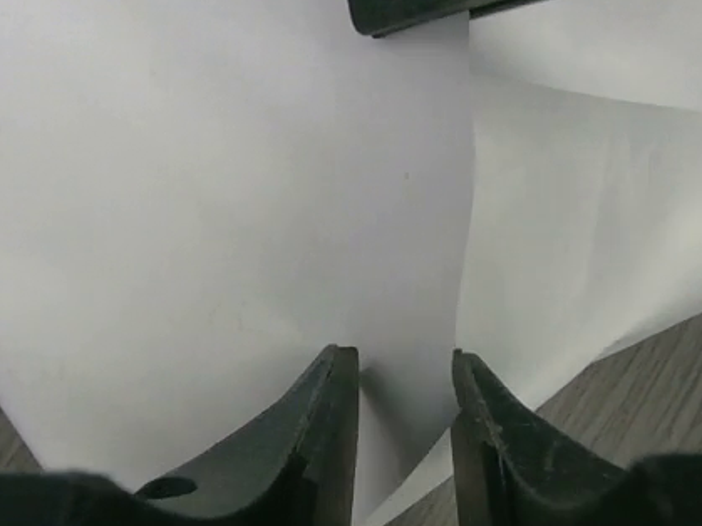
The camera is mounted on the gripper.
the spot at pixel (480, 401) z-depth ... 105mm.
distance from the spot at pixel (480, 401) to the spot at pixel (526, 136) ... 114mm.
viewer distance to the spot at pixel (476, 203) ... 191mm.
camera depth of the spot at pixel (340, 277) ... 185mm.
measured distance the spot at pixel (340, 277) to the spot at pixel (453, 165) ... 47mm.
range to the spot at pixel (526, 136) ... 196mm.
